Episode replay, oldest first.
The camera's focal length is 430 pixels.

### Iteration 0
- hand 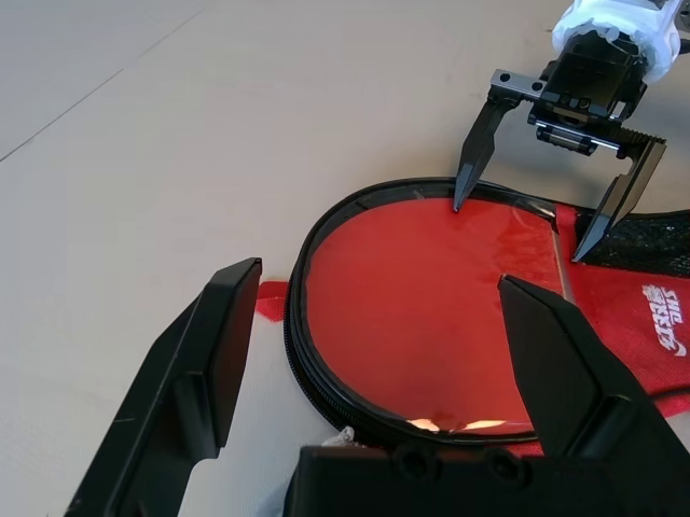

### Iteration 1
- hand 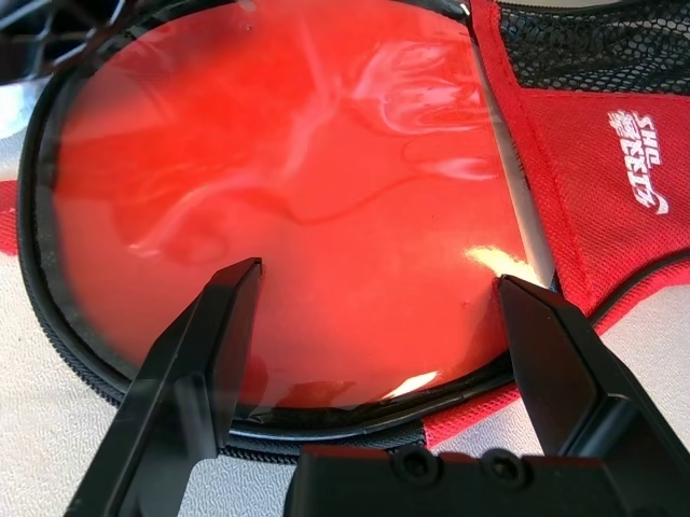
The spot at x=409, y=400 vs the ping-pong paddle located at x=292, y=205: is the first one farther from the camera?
no
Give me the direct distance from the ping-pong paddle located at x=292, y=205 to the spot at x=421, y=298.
5.2 cm
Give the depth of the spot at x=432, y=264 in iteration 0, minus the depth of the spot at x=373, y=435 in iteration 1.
14.6 cm
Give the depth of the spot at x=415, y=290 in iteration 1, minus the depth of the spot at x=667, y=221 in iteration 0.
-10.7 cm
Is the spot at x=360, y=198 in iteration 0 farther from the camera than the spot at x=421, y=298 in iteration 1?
yes
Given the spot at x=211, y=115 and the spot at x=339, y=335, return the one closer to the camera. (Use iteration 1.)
the spot at x=339, y=335
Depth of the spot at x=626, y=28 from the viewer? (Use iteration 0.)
23.2 cm
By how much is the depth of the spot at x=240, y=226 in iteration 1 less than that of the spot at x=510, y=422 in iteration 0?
6.4 cm
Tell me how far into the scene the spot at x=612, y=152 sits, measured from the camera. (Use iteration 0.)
31.0 cm
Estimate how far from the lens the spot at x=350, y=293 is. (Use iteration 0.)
25.0 cm
